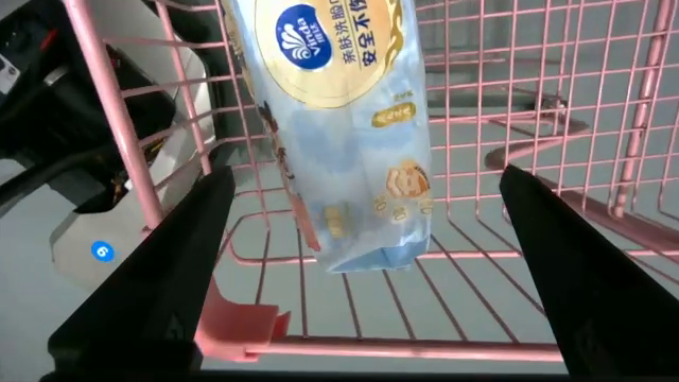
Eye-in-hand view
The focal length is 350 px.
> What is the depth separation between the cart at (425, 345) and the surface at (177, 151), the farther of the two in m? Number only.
0.448
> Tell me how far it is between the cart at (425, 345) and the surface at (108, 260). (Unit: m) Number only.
0.804
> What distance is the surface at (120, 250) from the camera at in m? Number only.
0.757
